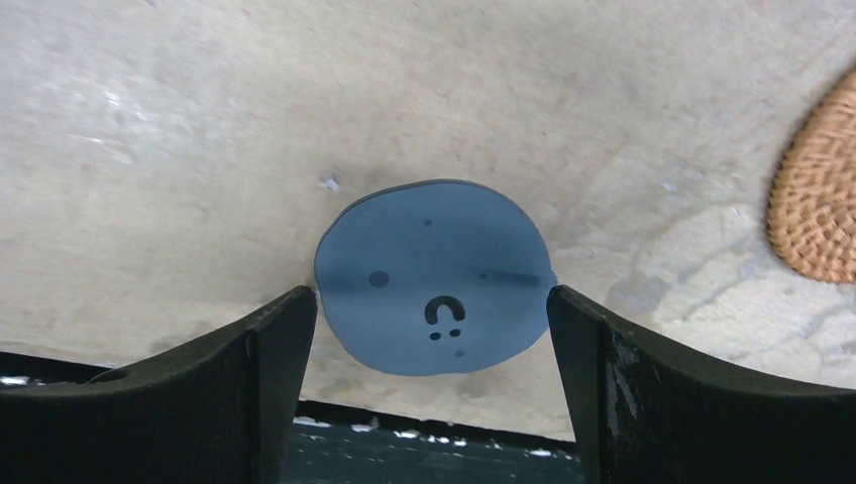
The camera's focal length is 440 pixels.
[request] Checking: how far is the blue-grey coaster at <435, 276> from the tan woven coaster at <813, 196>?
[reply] 130 millimeters
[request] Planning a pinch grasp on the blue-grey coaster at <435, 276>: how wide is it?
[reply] 80 millimeters
